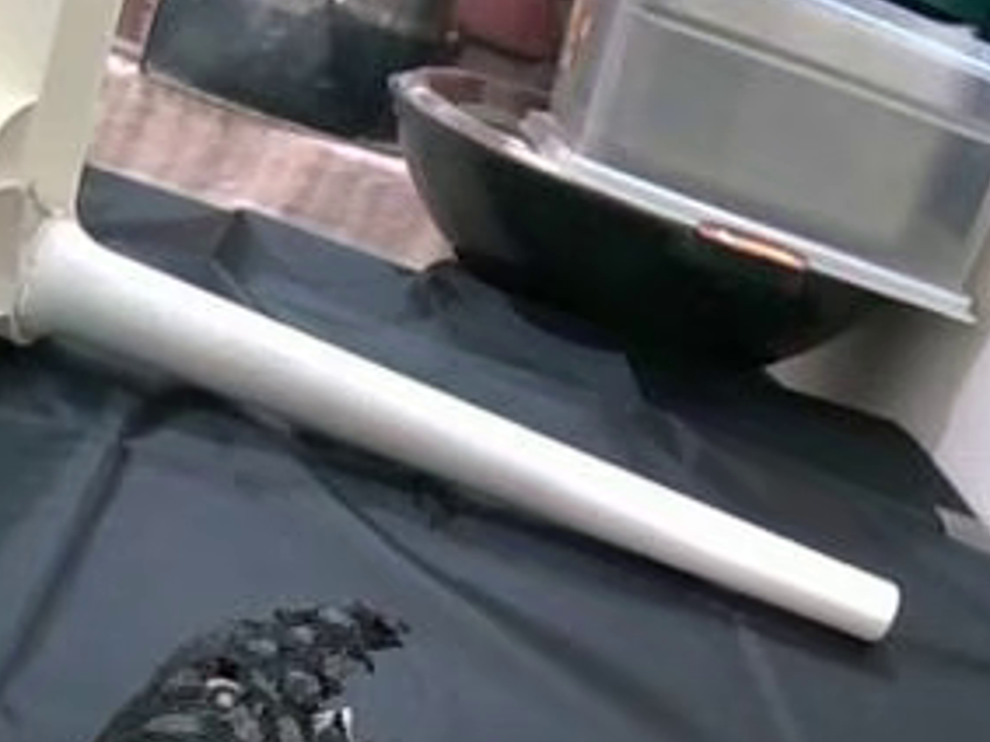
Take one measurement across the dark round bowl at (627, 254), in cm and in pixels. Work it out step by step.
Actual size ≈ 29.1 cm
Opposite edges: (400, 122), (796, 352)
Apparent size = √((796 − 400)² + (352 − 122)²) = 458 px
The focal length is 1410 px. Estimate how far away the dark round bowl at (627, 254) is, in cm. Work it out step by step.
Depth = focal length × actual size / apparent size = 1410 × 29.1 / 458 = 89.6 cm
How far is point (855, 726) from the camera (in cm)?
51.3
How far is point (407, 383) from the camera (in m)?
0.547
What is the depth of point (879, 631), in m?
0.584
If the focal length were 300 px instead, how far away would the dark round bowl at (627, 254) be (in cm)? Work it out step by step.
Depth = focal length × actual size / apparent size = 300 × 29.1 / 458 = 19.1 cm
